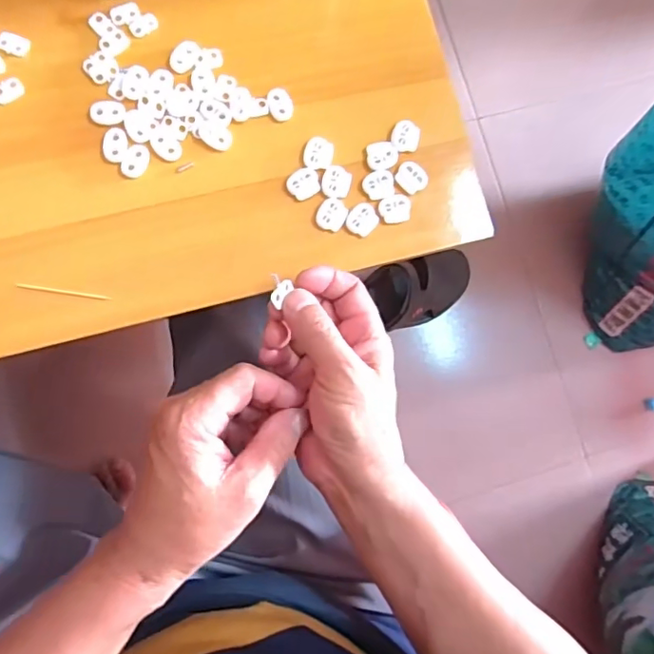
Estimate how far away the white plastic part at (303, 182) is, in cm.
37.7
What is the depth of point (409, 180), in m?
0.385
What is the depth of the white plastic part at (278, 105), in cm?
38.3
